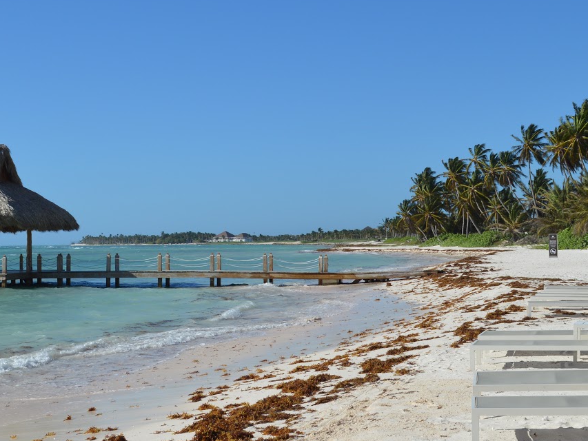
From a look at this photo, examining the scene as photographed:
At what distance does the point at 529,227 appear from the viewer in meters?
62.0

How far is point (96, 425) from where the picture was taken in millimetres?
7685

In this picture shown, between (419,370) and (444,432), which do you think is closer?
(444,432)

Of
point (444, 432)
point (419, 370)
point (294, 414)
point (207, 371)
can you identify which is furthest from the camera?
point (207, 371)

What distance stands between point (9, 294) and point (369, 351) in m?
20.7

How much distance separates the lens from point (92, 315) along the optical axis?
65.7 feet

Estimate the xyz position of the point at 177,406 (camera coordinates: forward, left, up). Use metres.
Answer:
(8.30, 1.31, -2.09)

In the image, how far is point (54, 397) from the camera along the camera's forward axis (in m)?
9.38

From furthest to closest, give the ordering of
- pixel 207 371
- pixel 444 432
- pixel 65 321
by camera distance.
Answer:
pixel 65 321, pixel 207 371, pixel 444 432

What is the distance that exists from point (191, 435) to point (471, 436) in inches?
101

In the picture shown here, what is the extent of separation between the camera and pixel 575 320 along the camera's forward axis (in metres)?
12.2

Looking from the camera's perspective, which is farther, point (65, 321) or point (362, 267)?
point (362, 267)

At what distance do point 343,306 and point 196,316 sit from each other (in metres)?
4.17

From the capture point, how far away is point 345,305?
21152mm

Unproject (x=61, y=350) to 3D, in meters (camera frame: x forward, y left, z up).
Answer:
(13.54, 4.31, -2.40)

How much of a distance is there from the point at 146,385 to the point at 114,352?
364cm

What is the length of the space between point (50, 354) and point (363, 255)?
56.5m

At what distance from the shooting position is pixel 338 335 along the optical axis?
1415 cm

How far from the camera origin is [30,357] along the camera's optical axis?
12.4 metres

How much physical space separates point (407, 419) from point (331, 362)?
4.11 m

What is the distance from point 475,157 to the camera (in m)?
70.6

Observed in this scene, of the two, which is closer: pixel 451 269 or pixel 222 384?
pixel 222 384

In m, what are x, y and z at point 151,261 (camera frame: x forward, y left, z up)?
(57.63, 11.25, -3.22)
